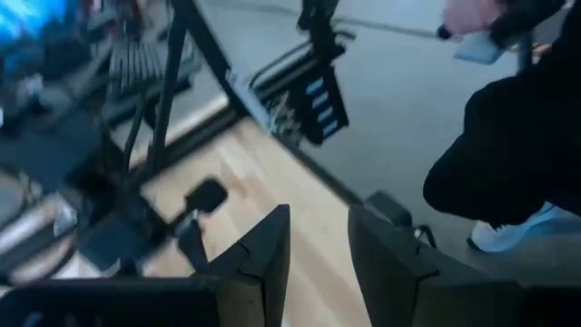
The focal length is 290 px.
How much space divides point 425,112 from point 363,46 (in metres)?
1.023

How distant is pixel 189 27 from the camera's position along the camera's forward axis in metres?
0.498

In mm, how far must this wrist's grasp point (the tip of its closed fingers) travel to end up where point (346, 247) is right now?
256

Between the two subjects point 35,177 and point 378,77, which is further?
point 378,77

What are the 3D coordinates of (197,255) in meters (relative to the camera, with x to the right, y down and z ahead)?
(-0.094, 0.088, 0.289)

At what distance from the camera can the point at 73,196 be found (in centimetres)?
25.4

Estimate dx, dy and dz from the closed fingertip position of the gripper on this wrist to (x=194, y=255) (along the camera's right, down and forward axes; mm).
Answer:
(-107, 69, 178)

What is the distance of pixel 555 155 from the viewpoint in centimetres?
54.9

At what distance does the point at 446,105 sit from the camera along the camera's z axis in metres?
1.574

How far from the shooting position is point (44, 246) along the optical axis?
1.851ft

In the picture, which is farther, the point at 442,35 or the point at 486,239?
the point at 486,239

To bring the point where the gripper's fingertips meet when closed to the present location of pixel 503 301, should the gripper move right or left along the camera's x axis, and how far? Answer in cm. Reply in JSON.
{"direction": "right", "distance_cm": 1.7}

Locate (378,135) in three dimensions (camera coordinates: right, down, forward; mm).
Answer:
(460, -165, 1592)

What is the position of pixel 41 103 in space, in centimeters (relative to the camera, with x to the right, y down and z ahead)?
(-19.7, -4.9, 22.7)

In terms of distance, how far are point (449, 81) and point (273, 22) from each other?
6.997 ft

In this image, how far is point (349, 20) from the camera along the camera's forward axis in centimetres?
282.9

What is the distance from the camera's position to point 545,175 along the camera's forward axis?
1.882ft

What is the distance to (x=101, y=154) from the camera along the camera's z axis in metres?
0.245

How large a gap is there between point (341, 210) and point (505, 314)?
354 millimetres

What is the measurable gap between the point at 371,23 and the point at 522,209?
2400mm

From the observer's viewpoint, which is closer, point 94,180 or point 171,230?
point 94,180

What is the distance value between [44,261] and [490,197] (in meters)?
0.921

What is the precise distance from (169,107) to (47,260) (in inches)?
14.36

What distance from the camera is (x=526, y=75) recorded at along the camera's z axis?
61.6 centimetres

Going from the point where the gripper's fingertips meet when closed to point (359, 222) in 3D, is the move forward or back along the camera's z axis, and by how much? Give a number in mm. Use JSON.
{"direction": "back", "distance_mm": 19}

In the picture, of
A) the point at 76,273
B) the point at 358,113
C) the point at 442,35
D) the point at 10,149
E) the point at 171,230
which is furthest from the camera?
the point at 358,113

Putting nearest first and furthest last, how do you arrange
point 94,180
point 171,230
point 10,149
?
point 10,149, point 94,180, point 171,230
